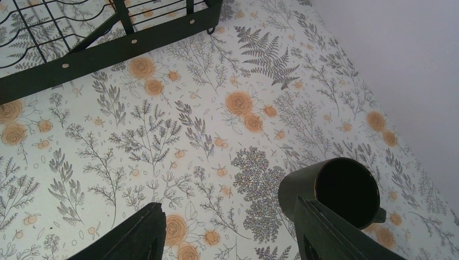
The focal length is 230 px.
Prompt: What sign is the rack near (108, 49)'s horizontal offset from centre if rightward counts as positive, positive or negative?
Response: negative

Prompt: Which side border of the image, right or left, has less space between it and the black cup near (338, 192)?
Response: right

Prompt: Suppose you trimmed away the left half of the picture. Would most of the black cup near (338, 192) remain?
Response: yes

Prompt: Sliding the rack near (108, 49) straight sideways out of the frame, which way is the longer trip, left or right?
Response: right

